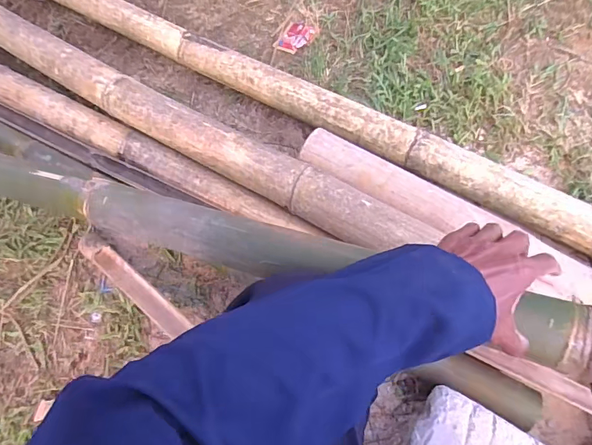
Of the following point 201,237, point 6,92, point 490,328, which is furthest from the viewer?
point 6,92

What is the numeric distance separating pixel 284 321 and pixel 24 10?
44.99 inches

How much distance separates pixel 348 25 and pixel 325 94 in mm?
253

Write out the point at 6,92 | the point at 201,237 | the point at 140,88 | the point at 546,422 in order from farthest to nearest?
1. the point at 6,92
2. the point at 140,88
3. the point at 546,422
4. the point at 201,237

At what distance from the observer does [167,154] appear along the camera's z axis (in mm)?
744

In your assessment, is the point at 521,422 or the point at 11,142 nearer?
the point at 521,422

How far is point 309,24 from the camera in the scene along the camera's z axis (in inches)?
36.73

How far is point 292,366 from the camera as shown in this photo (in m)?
0.26

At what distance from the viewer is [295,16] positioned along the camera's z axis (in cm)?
95.2

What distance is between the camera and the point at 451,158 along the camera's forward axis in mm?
689

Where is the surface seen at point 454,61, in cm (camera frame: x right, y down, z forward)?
(32.0, -32.5, 84.6)

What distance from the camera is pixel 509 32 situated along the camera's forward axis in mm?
870

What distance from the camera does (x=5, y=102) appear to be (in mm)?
828

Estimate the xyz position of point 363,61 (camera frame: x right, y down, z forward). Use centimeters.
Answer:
(14.0, -33.5, 87.2)

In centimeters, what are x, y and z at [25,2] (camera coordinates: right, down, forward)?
(-65.8, -53.4, 101.9)

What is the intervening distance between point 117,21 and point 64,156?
1.096 feet

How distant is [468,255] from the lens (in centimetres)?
36.2

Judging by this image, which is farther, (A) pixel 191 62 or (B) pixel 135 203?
(A) pixel 191 62

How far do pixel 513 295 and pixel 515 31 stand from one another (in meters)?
0.74

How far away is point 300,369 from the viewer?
0.26 meters

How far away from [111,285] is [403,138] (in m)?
0.57

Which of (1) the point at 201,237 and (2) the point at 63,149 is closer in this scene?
(1) the point at 201,237

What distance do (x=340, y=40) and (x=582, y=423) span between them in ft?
2.65
